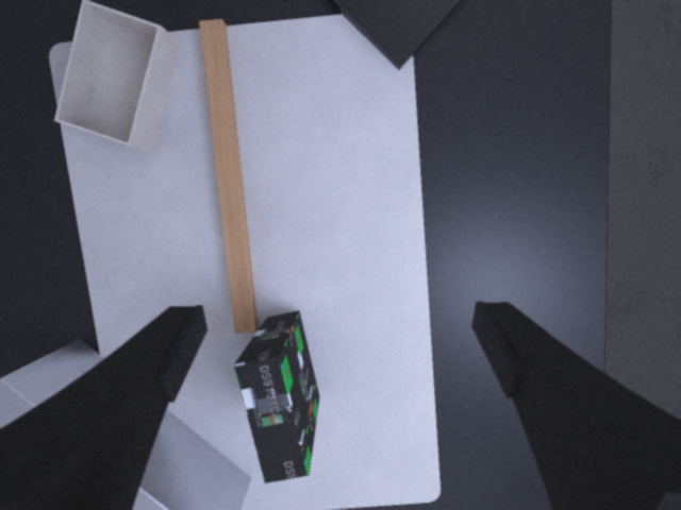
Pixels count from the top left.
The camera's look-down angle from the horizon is 83°.
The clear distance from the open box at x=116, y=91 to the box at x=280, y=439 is 0.14 m.
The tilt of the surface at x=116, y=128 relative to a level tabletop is 0°.
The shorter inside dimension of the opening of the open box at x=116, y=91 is 0.05 m.
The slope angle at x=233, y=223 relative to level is 0°.
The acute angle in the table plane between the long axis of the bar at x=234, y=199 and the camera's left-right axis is 86°.
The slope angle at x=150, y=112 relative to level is 90°.
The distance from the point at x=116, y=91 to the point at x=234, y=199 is 0.11 m.
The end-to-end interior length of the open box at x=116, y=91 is 0.07 m.
